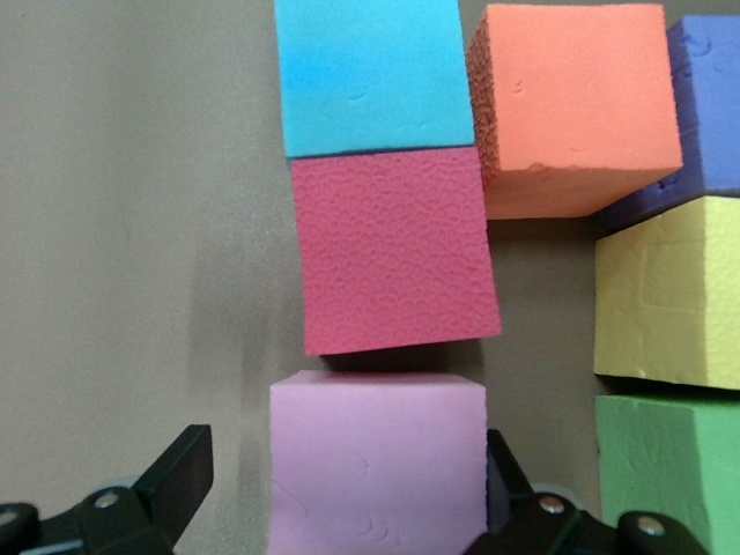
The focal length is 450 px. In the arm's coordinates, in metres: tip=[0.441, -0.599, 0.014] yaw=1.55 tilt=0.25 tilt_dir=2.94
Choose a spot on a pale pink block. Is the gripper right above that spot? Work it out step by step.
Pale pink block: at (377, 464)
Spot straight below the gripper: (345, 451)
Gap right in the picture: about 0.011 m
Gap up in the picture: about 0.004 m
Picture right, in the arm's axes = (cos(yaw), sin(yaw)) = (cos(1.55), sin(1.55)) = (0.021, 1.000)
Picture up, in the arm's axes = (-sin(yaw), cos(yaw)) = (-1.000, 0.021)
Move = gap right * picture right + gap up * picture up = 0.011 * (0.021, 1.000) + 0.004 * (-1.000, 0.021) = (-0.004, 0.011) m
New position = tip + move = (0.441, -0.599) + (-0.004, 0.011) = (0.437, -0.588) m
Distance to move = sqrt((-0.004)^2 + 0.011^2) = 0.012 m
Lined up (within 0.02 m)? 0.012 < 0.02, so yes
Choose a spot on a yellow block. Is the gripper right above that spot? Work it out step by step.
Yellow block: at (671, 289)
Spot straight below the gripper: (345, 451)
Gap right in the picture: about 0.112 m
Gap up in the picture: about 0.055 m
Picture right, in the arm's axes = (cos(yaw), sin(yaw)) = (cos(1.55), sin(1.55)) = (0.021, 1.000)
Picture up, in the arm's axes = (-sin(yaw), cos(yaw)) = (-1.000, 0.021)
Move = gap right * picture right + gap up * picture up = 0.112 * (0.021, 1.000) + 0.055 * (-1.000, 0.021) = (-0.053, 0.113) m
New position = tip + move = (0.441, -0.599) + (-0.053, 0.113) = (0.388, -0.486) m
Distance to move = sqrt((-0.053)^2 + 0.113^2) = 0.125 m
Lined up (within 0.02 m)? 0.125 >= 0.02, so no
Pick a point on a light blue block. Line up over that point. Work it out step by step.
Light blue block: at (370, 76)
Spot straight below the gripper: (345, 451)
Gap right in the picture: about 0.010 m
Gap up in the picture: about 0.123 m
Picture right, in the arm's axes = (cos(yaw), sin(yaw)) = (cos(1.55), sin(1.55)) = (0.021, 1.000)
Picture up, in the arm's axes = (-sin(yaw), cos(yaw)) = (-1.000, 0.021)
Move = gap right * picture right + gap up * picture up = 0.010 * (0.021, 1.000) + 0.123 * (-1.000, 0.021) = (-0.123, 0.013) m
New position = tip + move = (0.441, -0.599) + (-0.123, 0.013) = (0.318, -0.586) m
Distance to move = sqrt((-0.123)^2 + 0.013^2) = 0.124 m
Lined up before moving (within 0.02 m)? 0.124 >= 0.02, so no
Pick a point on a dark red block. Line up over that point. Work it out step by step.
Dark red block: at (393, 248)
Spot straight below the gripper: (345, 451)
Gap right in the picture: about 0.017 m
Gap up in the picture: about 0.067 m
Picture right, in the arm's axes = (cos(yaw), sin(yaw)) = (cos(1.55), sin(1.55)) = (0.021, 1.000)
Picture up, in the arm's axes = (-sin(yaw), cos(yaw)) = (-1.000, 0.021)
Move = gap right * picture right + gap up * picture up = 0.017 * (0.021, 1.000) + 0.067 * (-1.000, 0.021) = (-0.067, 0.018) m
New position = tip + move = (0.441, -0.599) + (-0.067, 0.018) = (0.374, -0.581) m
Distance to move = sqrt((-0.067)^2 + 0.018^2) = 0.069 m
Lined up before moving (within 0.02 m)? 0.069 >= 0.02, so no
